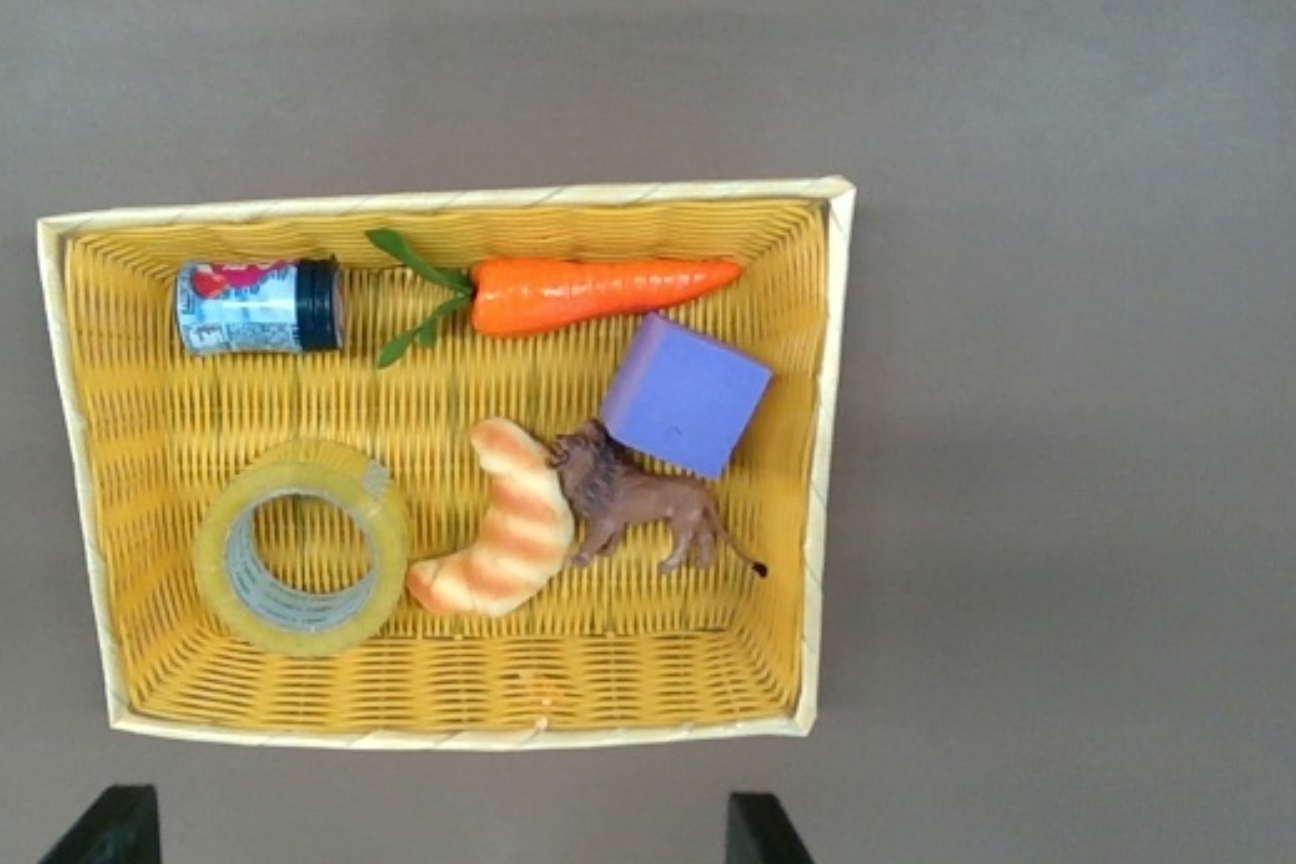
Should a claim that the tape takes up less space than the yellow basket at x=628, y=652 be corrected?
=> No.
Which word wrongly describes where the tape is relative to the striped toy croissant, left or right?
=> Right.
For a close-range photo scan at the same distance, which of the yellow basket at x=628, y=652 or the tape would take more shots to cover completely?
=> The yellow basket.
If you covered the left half of this photo with your hand, would most of the tape still be visible?
=> No.
